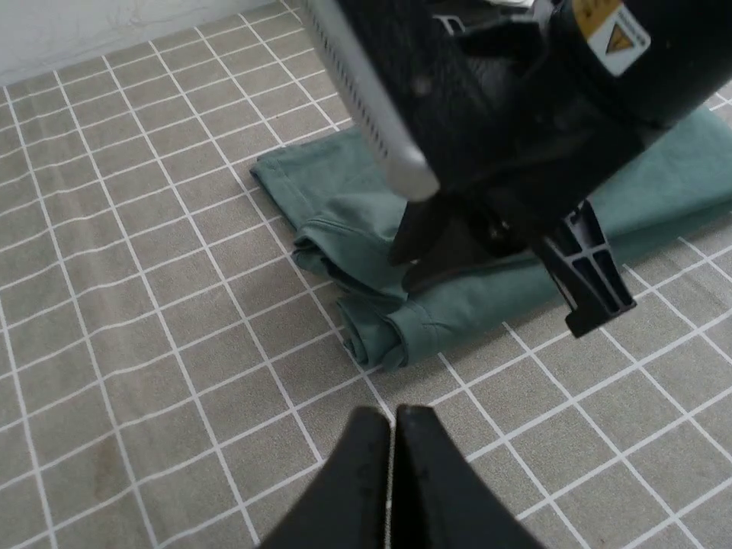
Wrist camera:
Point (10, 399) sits 43.9 centimeters from the camera.
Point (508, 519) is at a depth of 8.0 centimeters.
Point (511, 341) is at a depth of 44.0 centimeters.
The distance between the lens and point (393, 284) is 41.1 centimeters.
